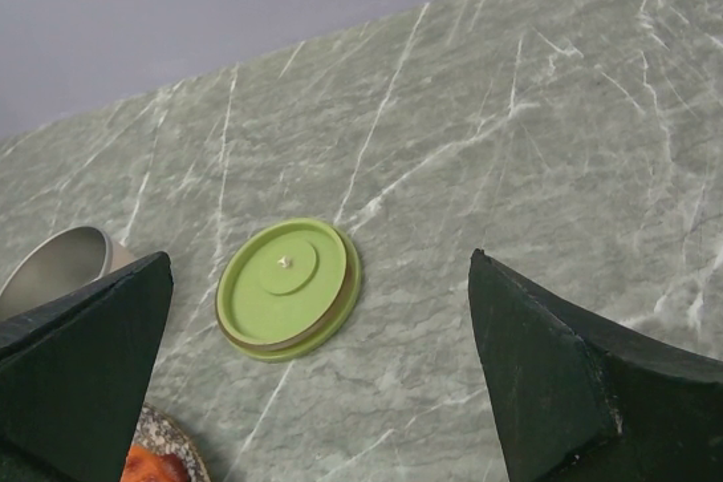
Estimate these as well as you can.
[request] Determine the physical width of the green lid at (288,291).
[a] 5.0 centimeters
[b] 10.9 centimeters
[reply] [b]
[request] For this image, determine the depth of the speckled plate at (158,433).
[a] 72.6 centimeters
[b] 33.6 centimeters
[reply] [b]
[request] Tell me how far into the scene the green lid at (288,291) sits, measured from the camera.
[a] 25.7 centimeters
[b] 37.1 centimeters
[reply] [b]
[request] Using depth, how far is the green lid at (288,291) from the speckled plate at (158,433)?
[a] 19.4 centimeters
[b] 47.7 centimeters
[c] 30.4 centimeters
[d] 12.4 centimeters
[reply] [d]
